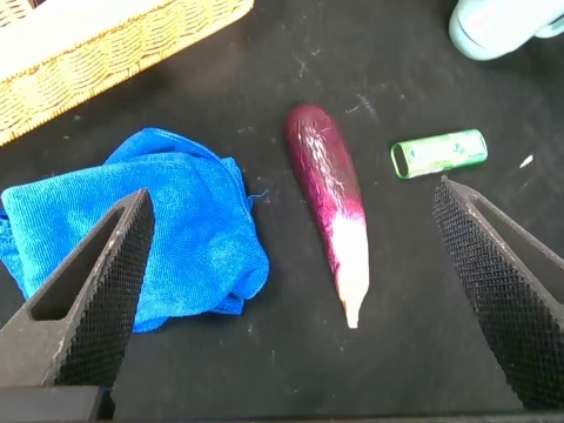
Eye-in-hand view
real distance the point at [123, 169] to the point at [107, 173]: 1.0 centimeters
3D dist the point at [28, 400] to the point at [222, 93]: 28.6 centimeters
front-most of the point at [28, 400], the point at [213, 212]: the point at [28, 400]
